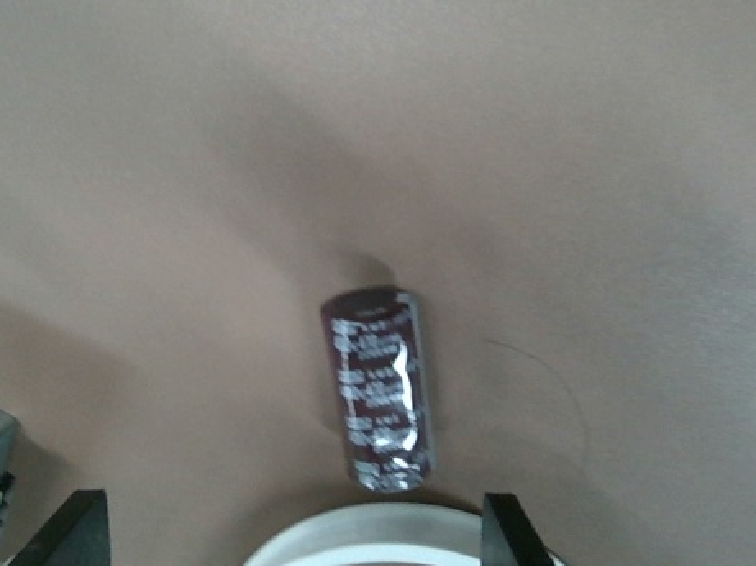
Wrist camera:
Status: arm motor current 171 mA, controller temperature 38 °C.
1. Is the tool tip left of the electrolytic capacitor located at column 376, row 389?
Yes.
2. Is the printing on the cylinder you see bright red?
No, the printing on it is whitish.
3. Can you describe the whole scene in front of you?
A dark, shiny cylinder covered in light printing lies on a plain beige-brown surface with soft shadows around it. Just below it is the curved edge of a round white or pale grey object, cut off by the bottom of the frame. Two dark gripper fingers poke in at the bottom, and part of another greyish object shows at the left edge.
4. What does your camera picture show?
It shows a dark brown cylinder with pale printed text, which looks like a capacitor, on a plain tan surface, with dark gripper fingers at the bottom edge.
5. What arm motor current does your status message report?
171 mA
